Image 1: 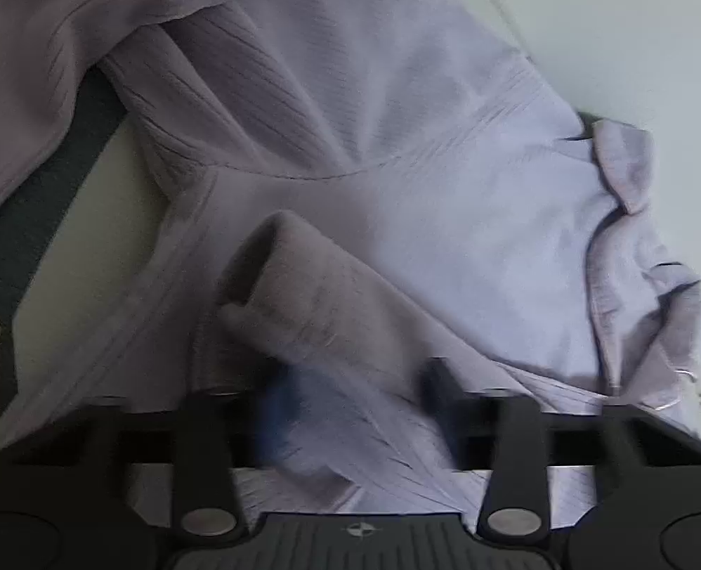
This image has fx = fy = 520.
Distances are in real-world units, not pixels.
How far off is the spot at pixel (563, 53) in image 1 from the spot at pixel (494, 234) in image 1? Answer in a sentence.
The distance from the spot at pixel (494, 234) in image 1 to the spot at pixel (563, 53) in image 1 is 0.202 m.
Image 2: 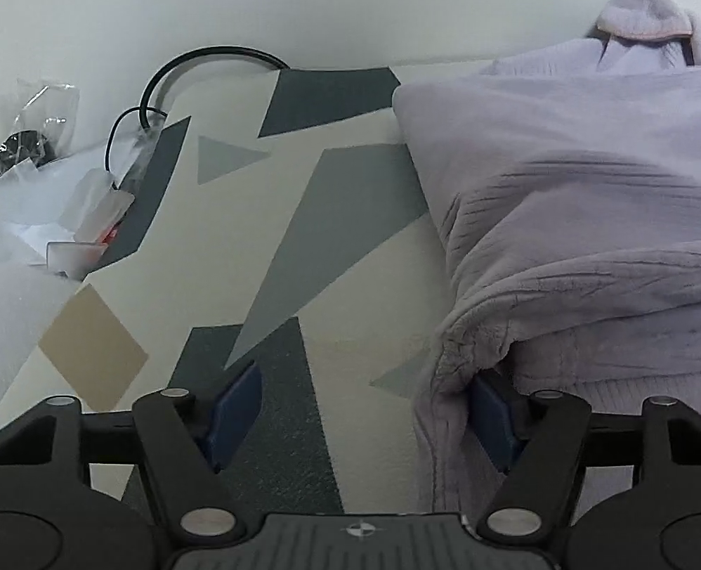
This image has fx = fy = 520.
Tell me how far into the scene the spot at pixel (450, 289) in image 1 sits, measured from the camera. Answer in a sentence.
Seen from the camera, the spot at pixel (450, 289) in image 1 lies at a depth of 0.231 m.
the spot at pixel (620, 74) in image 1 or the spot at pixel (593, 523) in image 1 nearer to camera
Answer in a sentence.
For the spot at pixel (620, 74) in image 1 versus the spot at pixel (593, 523) in image 1, closer to the camera is the spot at pixel (593, 523) in image 1.
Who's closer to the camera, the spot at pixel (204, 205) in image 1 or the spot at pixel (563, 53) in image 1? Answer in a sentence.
Between the spot at pixel (563, 53) in image 1 and the spot at pixel (204, 205) in image 1, the nearer to the camera turns out to be the spot at pixel (204, 205) in image 1.
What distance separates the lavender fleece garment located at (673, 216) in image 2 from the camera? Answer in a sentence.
As far as I can tell, the lavender fleece garment located at (673, 216) in image 2 is 0.156 m from the camera.
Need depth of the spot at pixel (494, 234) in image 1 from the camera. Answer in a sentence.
The range from the camera to the spot at pixel (494, 234) in image 1 is 0.259 m.
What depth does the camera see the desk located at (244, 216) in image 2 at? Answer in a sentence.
From where the picture was taken, the desk located at (244, 216) in image 2 is about 0.298 m away.
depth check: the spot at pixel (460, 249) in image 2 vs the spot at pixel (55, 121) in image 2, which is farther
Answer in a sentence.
Comparing how far the spot at pixel (460, 249) in image 2 and the spot at pixel (55, 121) in image 2 are from the camera, the farther is the spot at pixel (55, 121) in image 2.
